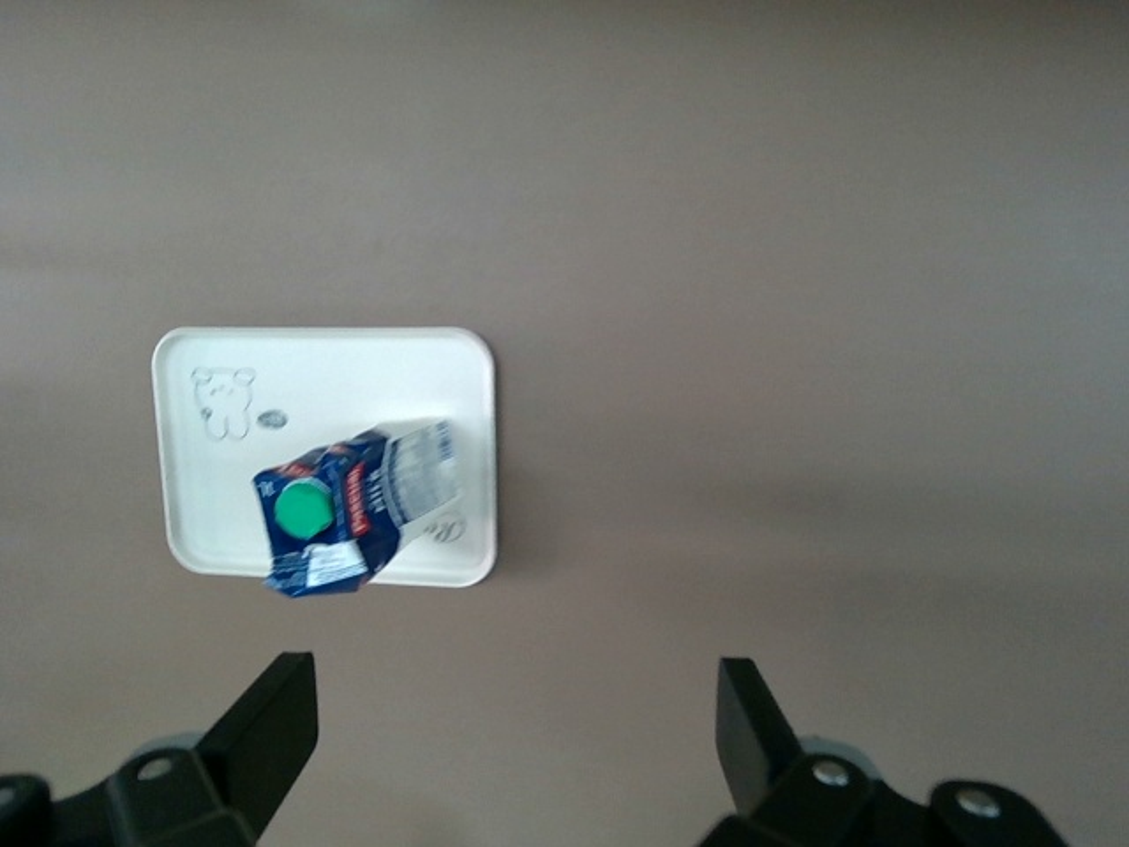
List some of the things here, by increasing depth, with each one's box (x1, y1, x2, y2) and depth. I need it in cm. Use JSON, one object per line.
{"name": "blue drink carton", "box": [254, 420, 459, 596], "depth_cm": 39.8}
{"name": "white rectangular tray", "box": [152, 328, 496, 588], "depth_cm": 60.7}

